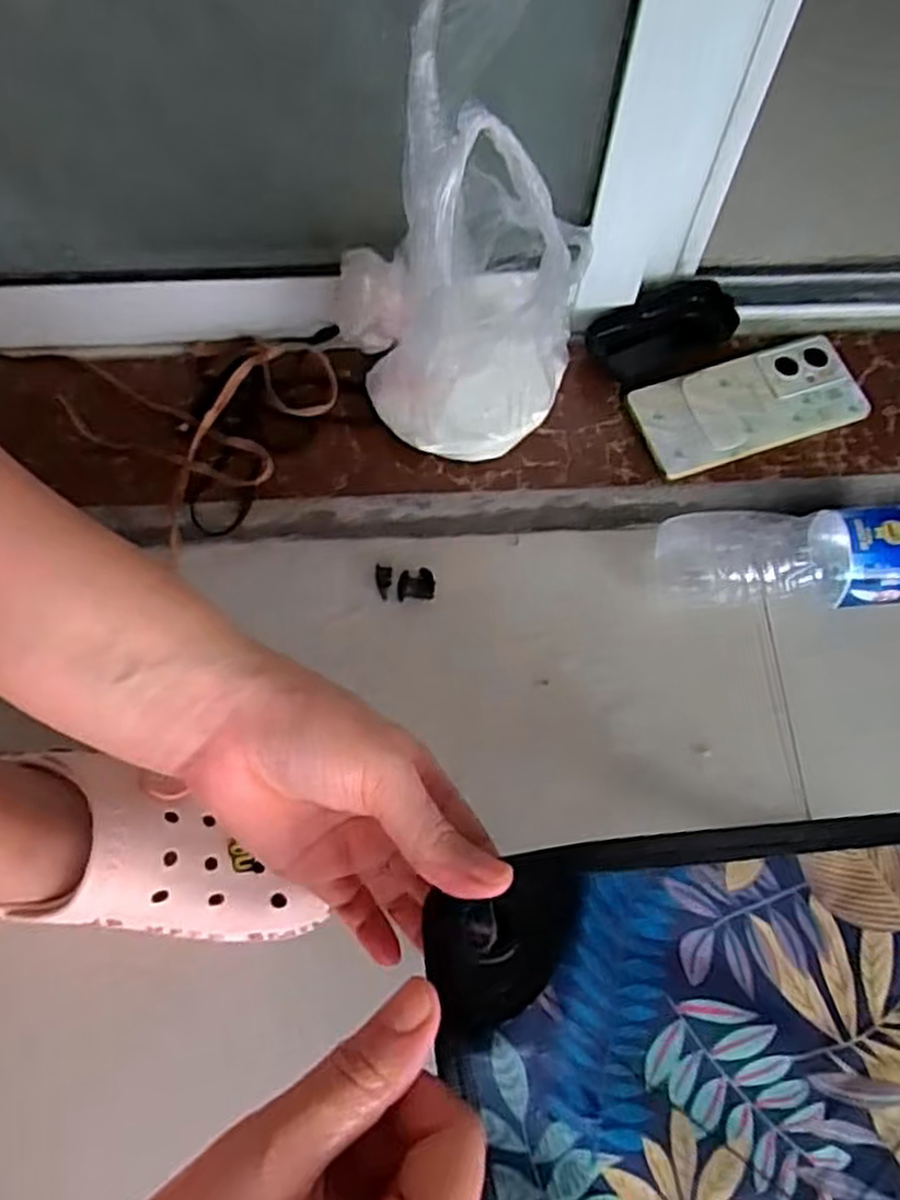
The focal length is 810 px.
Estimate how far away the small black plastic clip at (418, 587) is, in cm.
55.2
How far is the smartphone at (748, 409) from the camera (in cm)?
57.8
